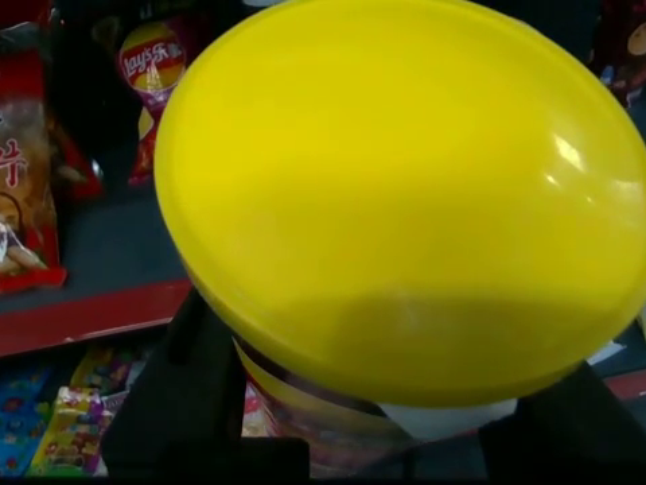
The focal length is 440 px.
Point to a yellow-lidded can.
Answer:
[412,189]

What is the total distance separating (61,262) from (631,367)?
0.83 m

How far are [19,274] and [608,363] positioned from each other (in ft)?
2.72

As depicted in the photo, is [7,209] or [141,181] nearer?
[7,209]

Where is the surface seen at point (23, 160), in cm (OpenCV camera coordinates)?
(-30.8, -8.4, 44.5)

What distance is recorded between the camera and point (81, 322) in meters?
0.41

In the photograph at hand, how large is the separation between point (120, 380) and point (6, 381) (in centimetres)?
24.7

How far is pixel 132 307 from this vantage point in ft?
1.31

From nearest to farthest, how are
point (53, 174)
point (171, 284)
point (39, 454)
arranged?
1. point (171, 284)
2. point (53, 174)
3. point (39, 454)

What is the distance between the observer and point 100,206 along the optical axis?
51.1 cm

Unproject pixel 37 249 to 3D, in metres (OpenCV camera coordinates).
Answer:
(-0.278, 0.007, 0.420)

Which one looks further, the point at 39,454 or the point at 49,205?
the point at 39,454

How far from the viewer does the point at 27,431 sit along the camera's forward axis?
764 millimetres

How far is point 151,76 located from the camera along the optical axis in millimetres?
479

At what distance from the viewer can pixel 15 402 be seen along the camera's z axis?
2.638 feet

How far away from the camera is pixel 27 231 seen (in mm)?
426

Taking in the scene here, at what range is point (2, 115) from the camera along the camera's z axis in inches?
18.09

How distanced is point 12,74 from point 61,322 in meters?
0.29
